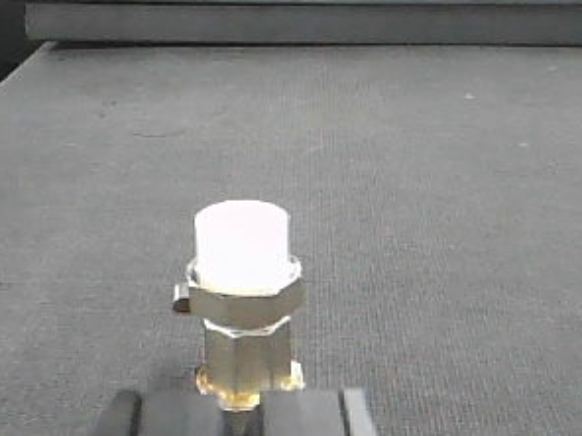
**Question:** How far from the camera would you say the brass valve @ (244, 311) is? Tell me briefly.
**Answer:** The camera sees the brass valve @ (244, 311) at a depth of 32.2 cm.

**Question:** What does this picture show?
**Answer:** It shows a white-topped metal fitting standing on a grey textured surface, just in front of a gripper.

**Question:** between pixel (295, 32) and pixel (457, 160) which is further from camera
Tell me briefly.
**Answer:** When pixel (295, 32) and pixel (457, 160) are compared by camera distance, the farther is pixel (295, 32).

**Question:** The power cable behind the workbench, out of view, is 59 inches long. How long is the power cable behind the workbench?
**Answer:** 59 inches.

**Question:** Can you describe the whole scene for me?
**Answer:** A metallic fitting with a white cylindrical top stands upright on a dark grey, finely textured surface. The tips of a gripper show at the bottom edge, and a grey ledge or bar runs across the top of the view. The rest of the surface is mostly bare.

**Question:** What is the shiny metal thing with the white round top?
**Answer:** It looks like a metal fitting or valve with a white cylindrical cap.

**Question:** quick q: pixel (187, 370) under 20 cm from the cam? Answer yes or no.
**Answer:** No

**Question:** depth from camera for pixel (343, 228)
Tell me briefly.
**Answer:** Looking through the camera, pixel (343, 228) is about 53.9 cm away.

